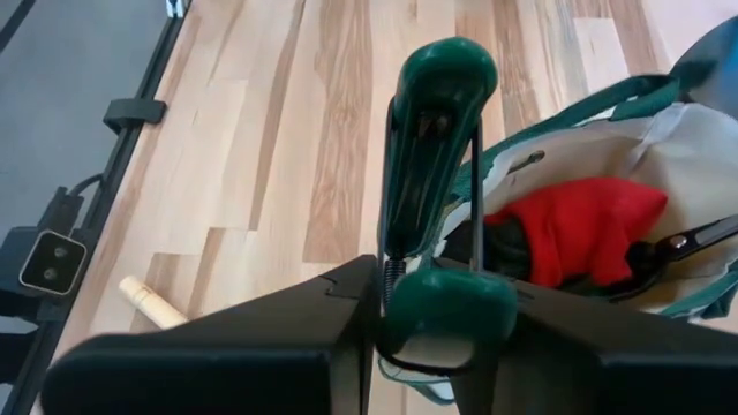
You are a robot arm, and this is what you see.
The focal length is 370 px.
deeper object, the surface at (16, 272) vs the surface at (246, 32) = surface at (246, 32)
lens-to-surface at (278, 117) distance (inches) = 14.9
the surface at (145, 157) range from camera (inches) = 14.4
range to the surface at (665, 67) (inches) = 15.1
sensor-to-surface at (537, 316) distance (inches) = 2.2
viewer distance to the surface at (164, 130) (inches) = 14.9
Distance (the surface at (246, 32), the surface at (145, 157)) (inches) = 7.3
